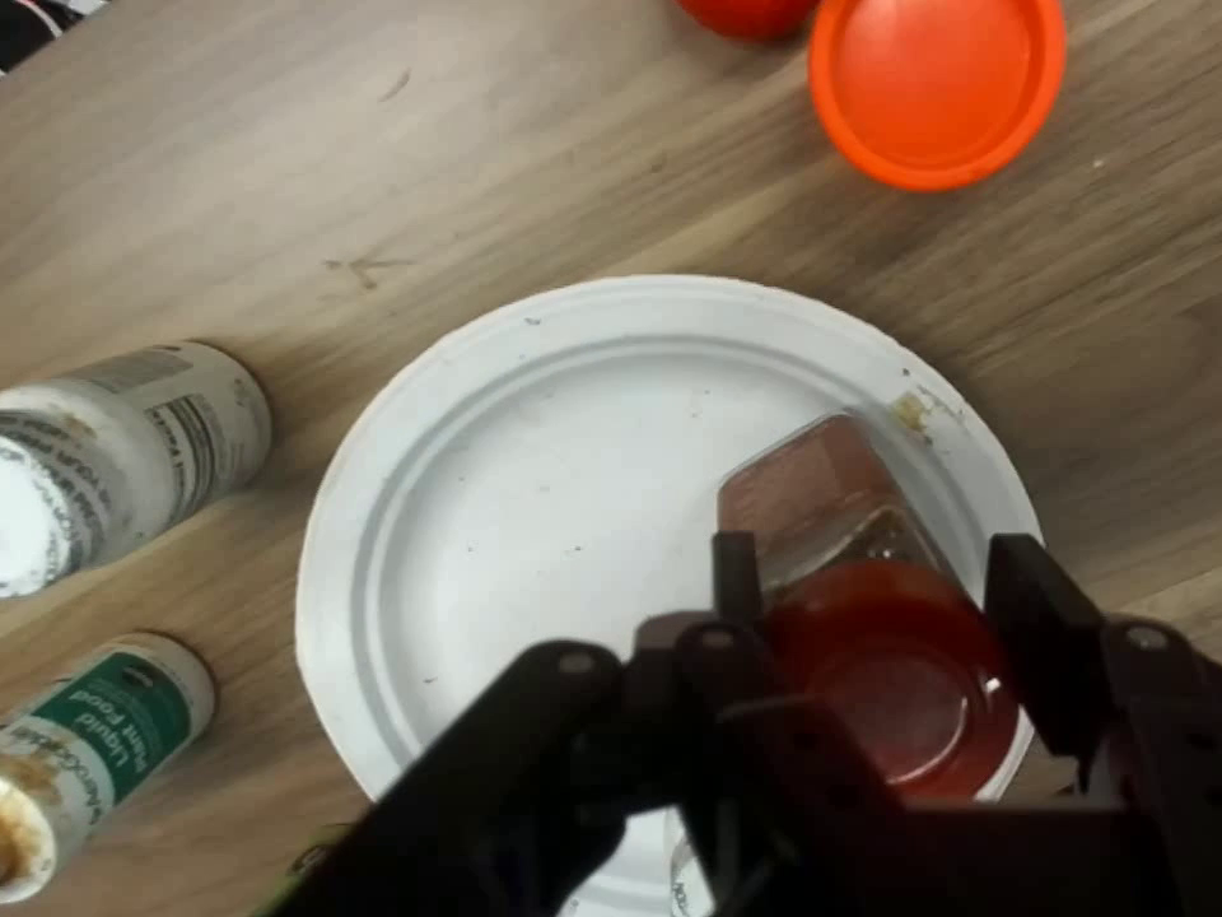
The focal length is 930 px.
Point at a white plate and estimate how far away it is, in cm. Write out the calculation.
Pixel: (513, 524)
Edge pixels: (297, 600), (946, 381)
Span in pixels = sqrt((946 - 297)^2 + (600 - 381)^2) = 685 px
True span: about 19.3 cm
Depth = focal length * true span / span in pixels = 930 * 19.3 / 685 = 26.2 cm
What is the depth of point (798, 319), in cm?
23.8
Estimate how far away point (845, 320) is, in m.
0.238
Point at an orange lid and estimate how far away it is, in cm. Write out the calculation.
Pixel: (937, 71)
Edge pixels: (812, 95), (1055, 95)
Span in pixels = 1055 - 812 = 243 px
True span: about 4.9 cm
Depth = focal length * true span / span in pixels = 930 * 4.9 / 243 = 18.8 cm
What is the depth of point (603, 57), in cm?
24.2
